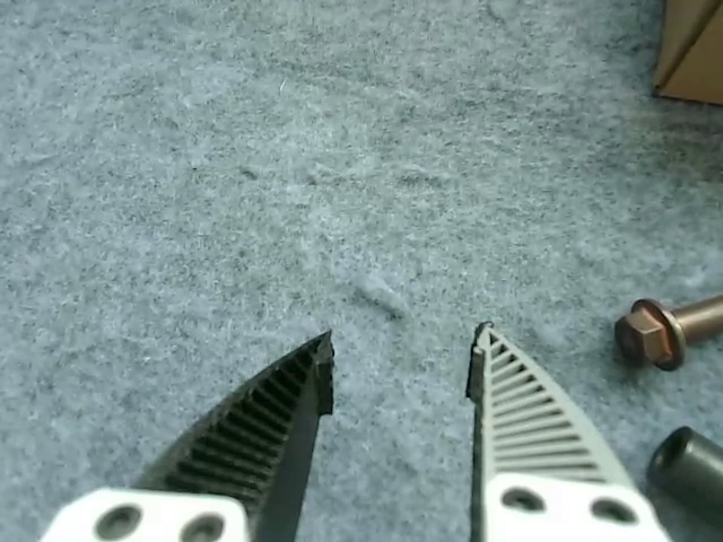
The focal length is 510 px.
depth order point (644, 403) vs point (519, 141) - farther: point (519, 141)
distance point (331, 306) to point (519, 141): 0.086m
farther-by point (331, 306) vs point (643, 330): 0.028m
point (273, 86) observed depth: 0.200m
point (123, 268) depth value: 0.181m
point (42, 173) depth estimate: 0.202m
